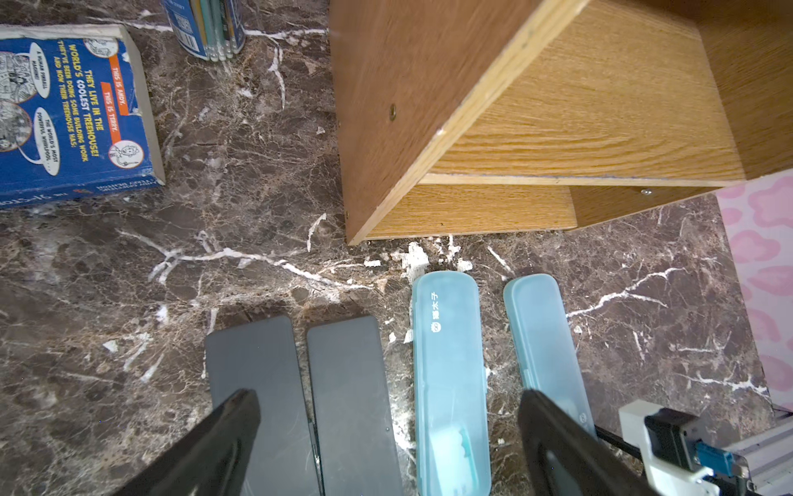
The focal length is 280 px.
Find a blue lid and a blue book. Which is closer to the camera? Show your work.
Blue lid: pixel (452, 447), depth ≈ 27.4 cm
Blue book: pixel (78, 137), depth ≈ 22.1 cm
Compare the depths: 22.1 < 27.4
Answer: blue book
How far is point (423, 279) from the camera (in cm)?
30.2
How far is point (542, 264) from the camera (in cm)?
37.2
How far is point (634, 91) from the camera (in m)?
0.205
